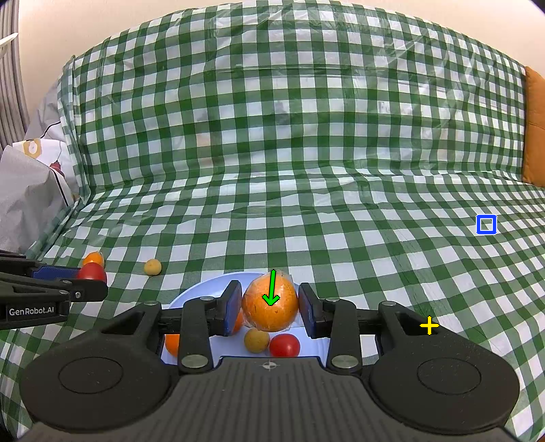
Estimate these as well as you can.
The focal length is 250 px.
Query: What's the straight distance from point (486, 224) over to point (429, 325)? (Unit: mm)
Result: Around 525 millimetres.
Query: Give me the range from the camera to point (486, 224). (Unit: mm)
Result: I'd say 397 millimetres.
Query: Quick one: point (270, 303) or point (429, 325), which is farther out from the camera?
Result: That's point (270, 303).
